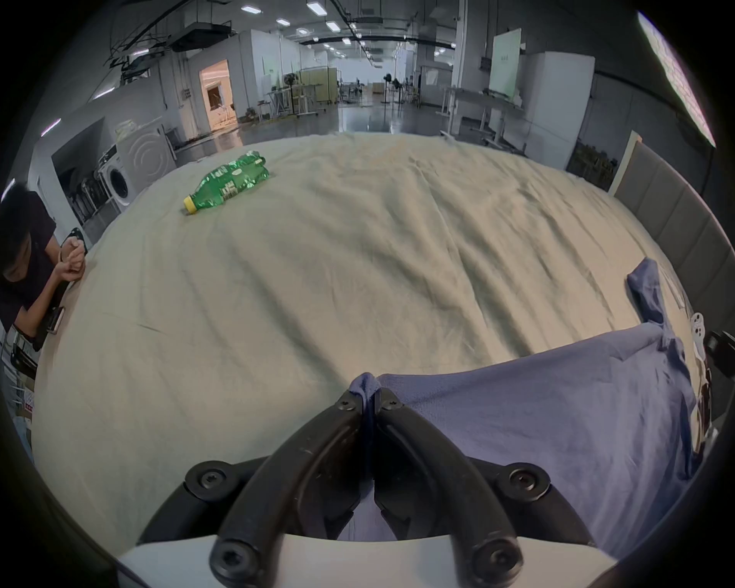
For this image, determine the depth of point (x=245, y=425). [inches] The depth is 4.3 inches.
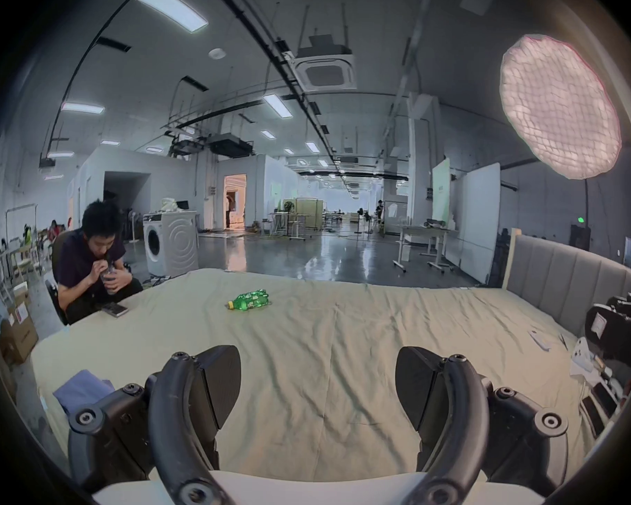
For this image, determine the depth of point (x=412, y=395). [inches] The depth is 3.0 inches.
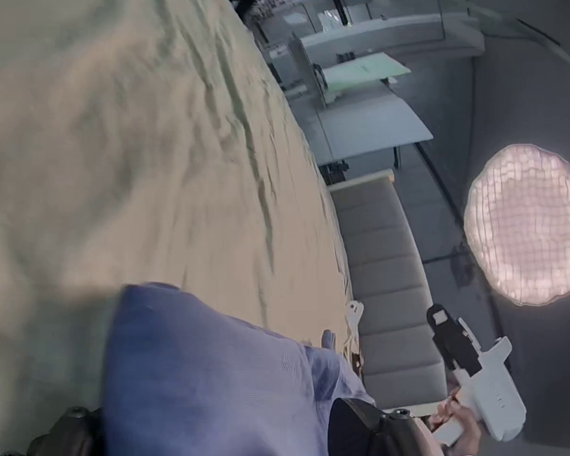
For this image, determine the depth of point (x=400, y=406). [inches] The depth is 33.1 inches.
